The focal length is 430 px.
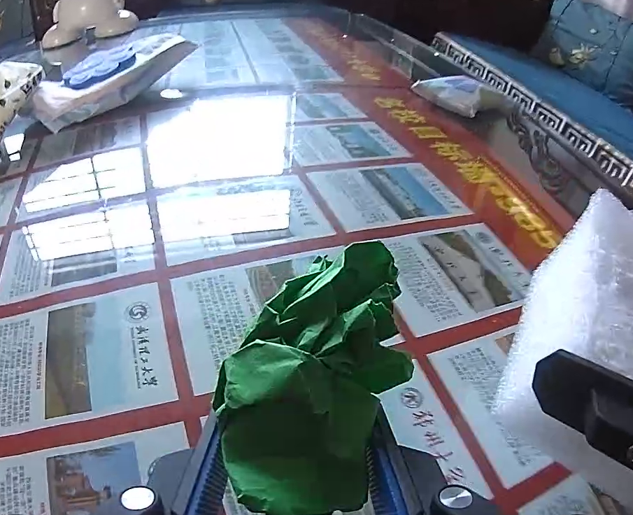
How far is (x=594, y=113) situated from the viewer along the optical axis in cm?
87.8

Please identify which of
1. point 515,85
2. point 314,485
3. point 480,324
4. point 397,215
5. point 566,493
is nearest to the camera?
point 314,485

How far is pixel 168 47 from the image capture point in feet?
1.362

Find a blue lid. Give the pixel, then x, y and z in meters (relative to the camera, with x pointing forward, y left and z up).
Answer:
[98,68], at (0.379, 0.222, 0.206)

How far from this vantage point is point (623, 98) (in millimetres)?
1034

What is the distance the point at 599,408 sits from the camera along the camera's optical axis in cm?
7.8

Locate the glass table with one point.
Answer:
(85, 264)

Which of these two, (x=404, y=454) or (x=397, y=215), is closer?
(x=404, y=454)

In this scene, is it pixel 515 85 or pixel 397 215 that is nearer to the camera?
pixel 397 215

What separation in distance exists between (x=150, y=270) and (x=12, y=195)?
0.162 metres

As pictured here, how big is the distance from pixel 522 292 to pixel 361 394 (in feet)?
0.547

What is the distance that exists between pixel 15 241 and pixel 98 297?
9.2 cm

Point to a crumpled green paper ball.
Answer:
[316,390]

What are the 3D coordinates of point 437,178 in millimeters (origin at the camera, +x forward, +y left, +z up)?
(313, -91, 61)

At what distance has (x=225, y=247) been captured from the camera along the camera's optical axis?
0.232 meters

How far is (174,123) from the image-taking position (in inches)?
14.10

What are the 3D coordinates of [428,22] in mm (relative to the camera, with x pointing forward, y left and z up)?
(1334, -400, 844)

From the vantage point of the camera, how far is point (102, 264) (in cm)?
21.4

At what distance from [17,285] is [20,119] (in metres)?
0.300

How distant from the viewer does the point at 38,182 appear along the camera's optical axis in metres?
0.278
